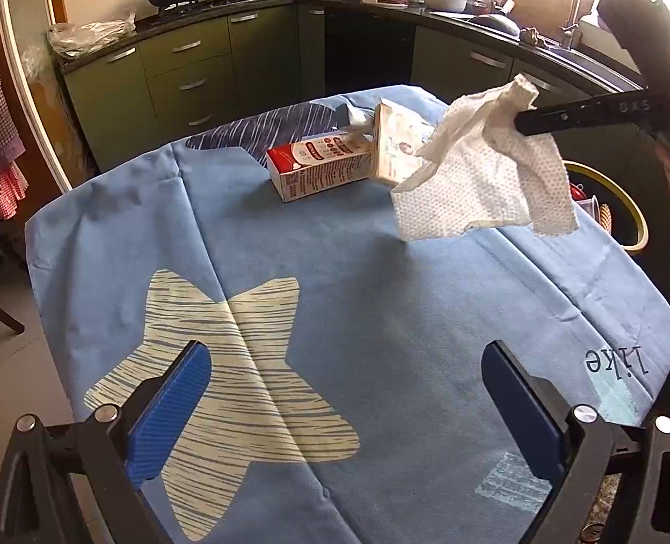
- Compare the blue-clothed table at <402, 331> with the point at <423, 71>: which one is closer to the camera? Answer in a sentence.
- Pretty sure it's the blue-clothed table at <402, 331>.
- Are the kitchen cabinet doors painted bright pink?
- No, they're green.
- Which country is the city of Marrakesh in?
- Marrakesh is in Morocco.
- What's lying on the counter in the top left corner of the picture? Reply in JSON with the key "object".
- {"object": "clear plastic bag"}
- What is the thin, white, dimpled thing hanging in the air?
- It looks like a sheet of paper towel.
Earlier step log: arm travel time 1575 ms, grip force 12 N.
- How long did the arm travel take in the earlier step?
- 1575 ms
